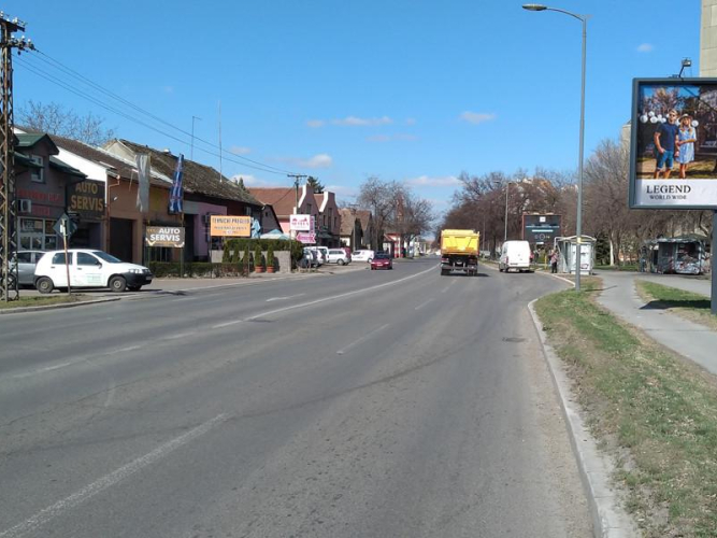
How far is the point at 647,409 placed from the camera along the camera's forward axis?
7276 millimetres

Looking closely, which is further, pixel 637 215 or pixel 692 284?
pixel 637 215

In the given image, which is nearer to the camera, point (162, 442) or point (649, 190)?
point (162, 442)

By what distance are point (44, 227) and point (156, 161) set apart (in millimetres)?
20495

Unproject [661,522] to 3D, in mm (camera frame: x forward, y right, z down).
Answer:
(4444, 1843, 1541)

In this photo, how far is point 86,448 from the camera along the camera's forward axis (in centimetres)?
679

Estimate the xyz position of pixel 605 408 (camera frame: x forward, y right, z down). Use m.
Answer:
(7.80, 2.63, 1.48)

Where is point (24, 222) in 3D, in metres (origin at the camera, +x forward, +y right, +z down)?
(34.04, -14.56, -2.05)

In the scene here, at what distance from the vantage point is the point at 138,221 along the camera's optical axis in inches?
1779

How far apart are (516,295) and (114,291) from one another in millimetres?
15999

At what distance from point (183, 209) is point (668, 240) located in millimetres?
33973

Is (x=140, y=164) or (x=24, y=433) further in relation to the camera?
(x=140, y=164)

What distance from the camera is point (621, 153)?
194ft

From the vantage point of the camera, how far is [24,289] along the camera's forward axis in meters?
30.6

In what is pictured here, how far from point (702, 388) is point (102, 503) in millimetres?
6636

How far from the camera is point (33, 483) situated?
19.0 feet

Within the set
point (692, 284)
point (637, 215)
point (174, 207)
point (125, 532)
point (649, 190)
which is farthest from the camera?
point (637, 215)

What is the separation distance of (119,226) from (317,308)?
2528cm

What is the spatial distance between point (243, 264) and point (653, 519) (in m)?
42.3

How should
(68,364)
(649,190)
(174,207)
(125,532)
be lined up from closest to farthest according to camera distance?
1. (125,532)
2. (68,364)
3. (649,190)
4. (174,207)

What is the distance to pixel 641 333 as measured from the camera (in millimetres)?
15132

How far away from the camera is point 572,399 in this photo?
343 inches

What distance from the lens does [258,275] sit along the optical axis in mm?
48271
